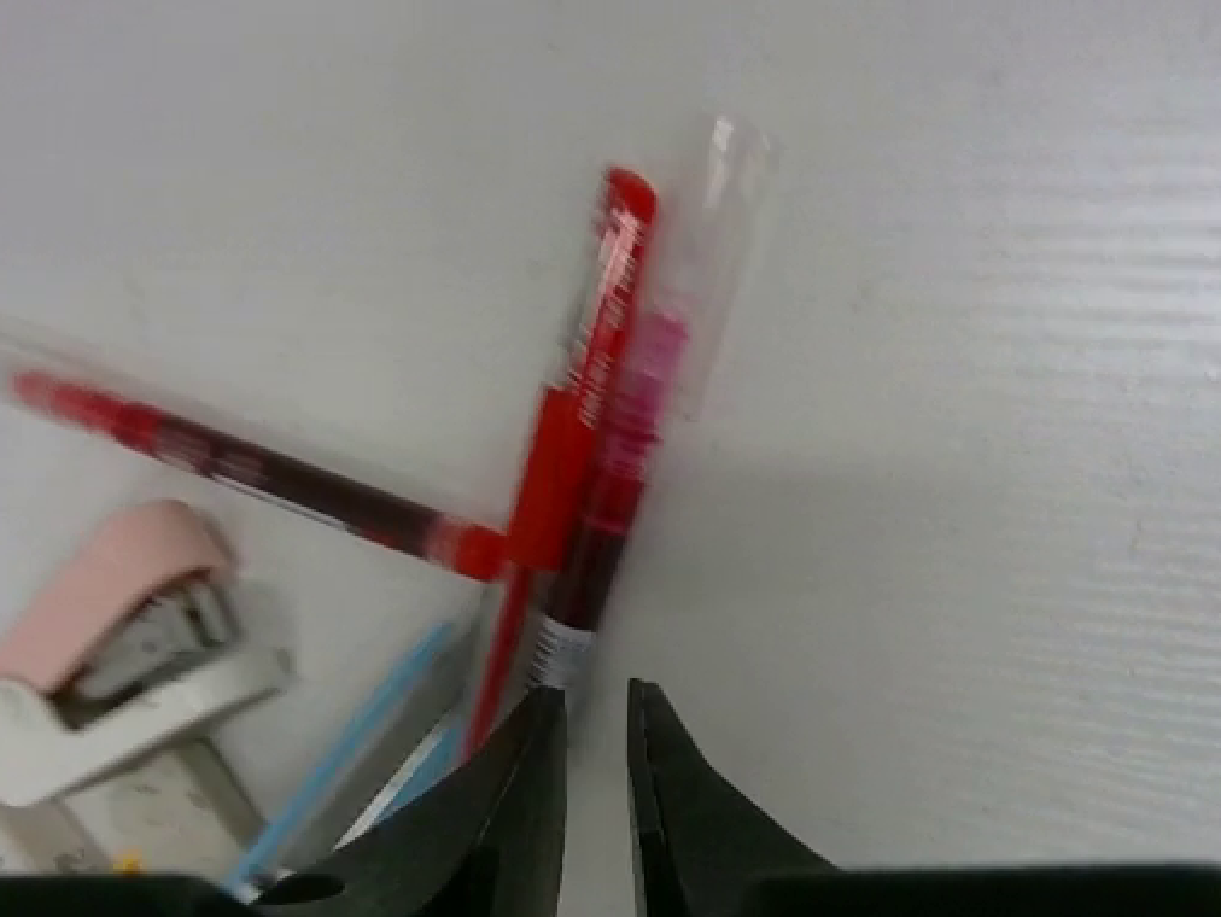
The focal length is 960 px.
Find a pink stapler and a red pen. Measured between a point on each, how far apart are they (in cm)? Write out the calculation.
Pink stapler: pixel (124, 657), depth ≈ 17.7 cm
Red pen: pixel (563, 442), depth ≈ 15.5 cm
Difference in the image plane ≈ 9.1 cm
Depth difference = 17.7 - 15.5 = 2.2 cm
Total distance = √(difference in the image plane² + depth difference²) = √(9.1² + 2.2²) = 9.4 cm
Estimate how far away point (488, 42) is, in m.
0.159
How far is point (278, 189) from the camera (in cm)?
17.6
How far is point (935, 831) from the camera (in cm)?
15.2
